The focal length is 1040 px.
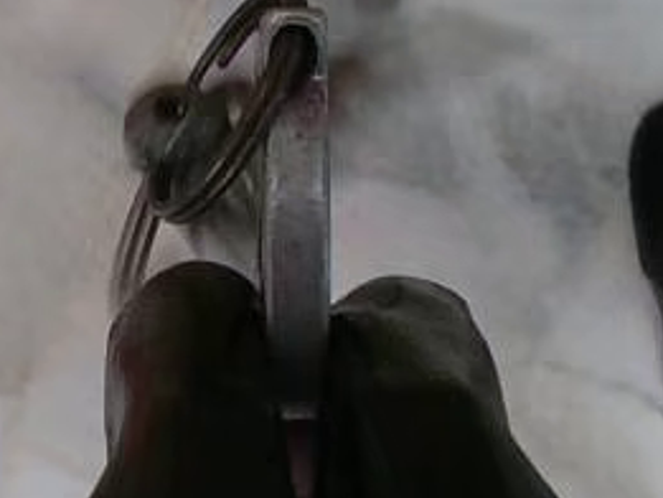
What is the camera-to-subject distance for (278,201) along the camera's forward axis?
84mm

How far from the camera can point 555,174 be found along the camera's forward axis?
2.068 feet

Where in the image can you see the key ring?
(219, 128)

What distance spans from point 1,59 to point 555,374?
1.317ft

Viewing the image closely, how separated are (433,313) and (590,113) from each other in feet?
1.833

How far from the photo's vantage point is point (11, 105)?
0.654m

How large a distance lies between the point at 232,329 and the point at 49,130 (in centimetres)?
59.9

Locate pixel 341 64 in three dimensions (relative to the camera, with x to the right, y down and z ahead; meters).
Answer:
(0.005, -0.112, 0.632)

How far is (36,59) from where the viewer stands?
25.56 inches

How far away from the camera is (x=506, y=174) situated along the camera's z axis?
24.90 inches

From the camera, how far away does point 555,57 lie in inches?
24.55

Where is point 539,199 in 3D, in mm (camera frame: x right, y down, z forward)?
(122, -29, 632)

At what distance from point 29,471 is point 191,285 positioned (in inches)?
25.00

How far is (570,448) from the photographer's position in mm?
647

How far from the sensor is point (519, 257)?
25.08 inches
